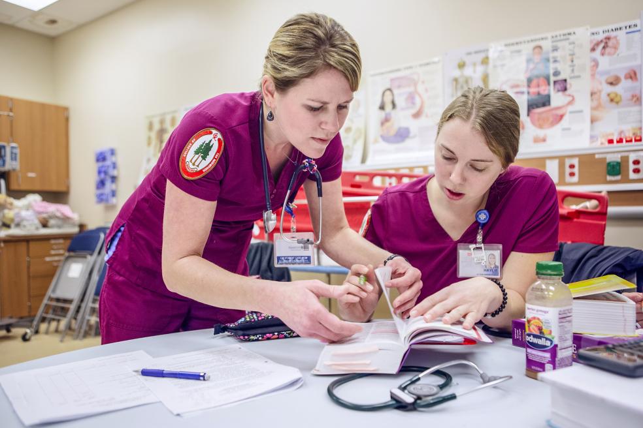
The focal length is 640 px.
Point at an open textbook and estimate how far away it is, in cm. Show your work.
Pixel: (389, 340)
Opposite edges: (317, 360), (477, 327)
Apparent size = √((477 - 317)² + (360 - 327)²) = 163 px
True size ≈ 29.7 cm
Distance = focal length × true size / apparent size = 640 × 29.7 / 163 = 116.6 cm
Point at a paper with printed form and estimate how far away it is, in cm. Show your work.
Pixel: (223, 381)
Opposite edges: (146, 383), (300, 373)
Apparent size = √((300 - 146)² + (383 - 373)²) = 154 px
True size ≈ 26.8 cm
Distance = focal length × true size / apparent size = 640 × 26.8 / 154 = 111.4 cm
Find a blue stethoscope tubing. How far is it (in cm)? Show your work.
Pixel: (286, 200)
Opposite edges: (263, 102), (299, 243)
Apparent size = √((299 - 263)² + (243 - 102)²) = 146 px
True size ≈ 35.3 cm
Distance = focal length × true size / apparent size = 640 × 35.3 / 146 = 154.7 cm
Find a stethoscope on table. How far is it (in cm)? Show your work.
Pixel: (415, 389)
Opposite edges: (331, 398), (510, 376)
Apparent size = √((510 - 331)² + (398 - 376)²) = 180 px
True size ≈ 28.6 cm
Distance = focal length × true size / apparent size = 640 × 28.6 / 180 = 101.7 cm
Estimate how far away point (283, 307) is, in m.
1.219
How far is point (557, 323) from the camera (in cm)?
104.7
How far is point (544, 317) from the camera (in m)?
1.053
